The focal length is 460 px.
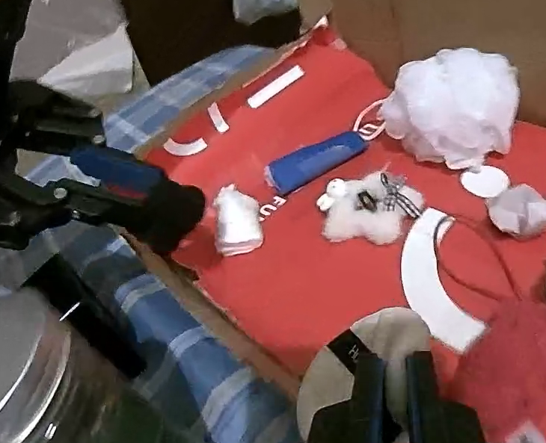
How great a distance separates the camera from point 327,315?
0.797 ft

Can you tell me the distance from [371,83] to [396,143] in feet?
0.307

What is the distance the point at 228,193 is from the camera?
0.316m

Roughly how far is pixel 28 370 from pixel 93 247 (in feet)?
0.936

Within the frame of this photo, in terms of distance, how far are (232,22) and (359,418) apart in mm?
1301

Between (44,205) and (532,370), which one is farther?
(44,205)

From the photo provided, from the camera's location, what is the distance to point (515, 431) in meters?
0.138

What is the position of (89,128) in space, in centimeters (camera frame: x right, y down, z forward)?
(-11.0, -5.4, 25.3)

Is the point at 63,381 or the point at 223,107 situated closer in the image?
the point at 63,381

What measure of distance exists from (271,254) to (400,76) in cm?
14.3

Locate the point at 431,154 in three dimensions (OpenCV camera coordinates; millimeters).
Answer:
(103, -45, 289)

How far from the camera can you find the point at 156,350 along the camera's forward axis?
27.0cm

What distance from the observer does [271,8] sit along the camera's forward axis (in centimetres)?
115.1

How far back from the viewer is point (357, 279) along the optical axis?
25.3 cm

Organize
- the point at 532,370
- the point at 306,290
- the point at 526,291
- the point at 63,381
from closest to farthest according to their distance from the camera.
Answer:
the point at 63,381
the point at 532,370
the point at 526,291
the point at 306,290

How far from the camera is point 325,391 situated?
5.09 inches

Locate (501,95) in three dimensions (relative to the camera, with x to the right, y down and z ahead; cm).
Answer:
(14.0, -8.2, 25.8)

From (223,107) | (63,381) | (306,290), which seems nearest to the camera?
(63,381)

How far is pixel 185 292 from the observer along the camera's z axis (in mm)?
249

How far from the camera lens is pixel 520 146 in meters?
0.291

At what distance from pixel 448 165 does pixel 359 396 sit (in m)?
0.225

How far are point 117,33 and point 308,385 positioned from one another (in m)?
1.089

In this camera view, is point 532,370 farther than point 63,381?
Yes
